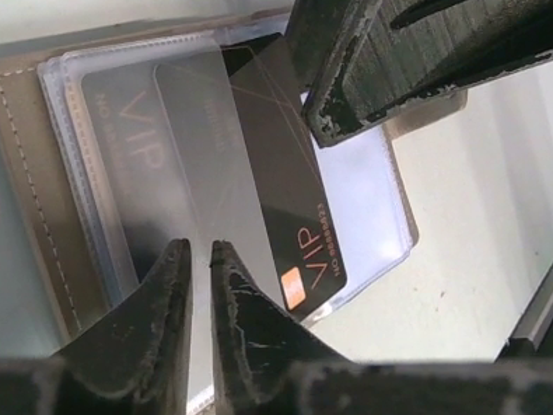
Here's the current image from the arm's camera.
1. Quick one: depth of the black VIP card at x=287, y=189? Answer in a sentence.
It's about 18.6 cm away.
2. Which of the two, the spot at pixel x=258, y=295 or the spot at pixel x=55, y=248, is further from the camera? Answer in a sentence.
I'd go with the spot at pixel x=55, y=248.
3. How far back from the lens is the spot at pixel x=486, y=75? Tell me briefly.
About 15.7 cm.
